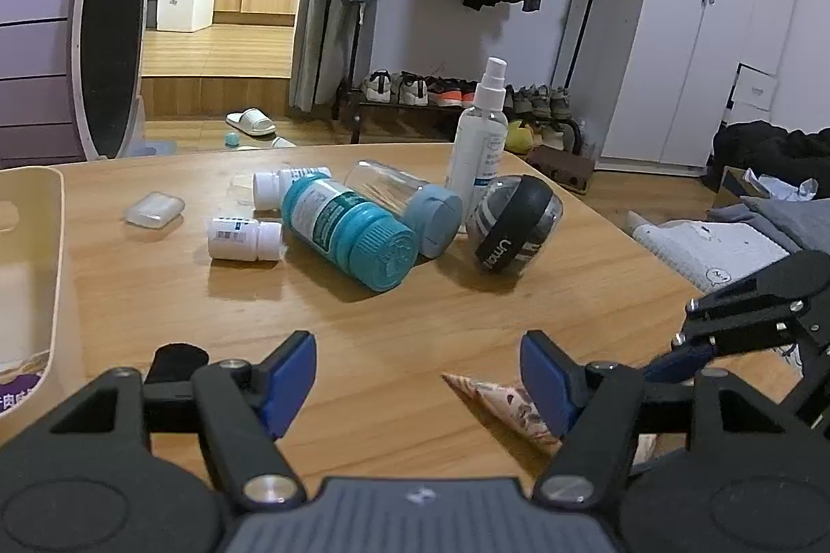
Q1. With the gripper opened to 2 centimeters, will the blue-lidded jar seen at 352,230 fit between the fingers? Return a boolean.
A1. False

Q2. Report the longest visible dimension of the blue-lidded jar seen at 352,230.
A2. About 9.7 centimeters

